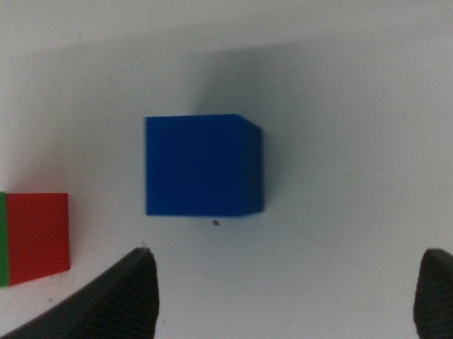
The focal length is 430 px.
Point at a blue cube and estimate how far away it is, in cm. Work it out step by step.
Position in the image: (204, 165)
Edge pixels: (204, 115), (204, 216)
Apparent size = 216 - 115 = 101 px
True size ≈ 4.9 cm
Distance = focal length · true size / apparent size = 430 · 4.9 / 101 = 20.9 cm
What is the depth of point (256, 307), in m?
0.246
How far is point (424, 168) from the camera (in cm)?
23.4
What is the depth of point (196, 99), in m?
0.262
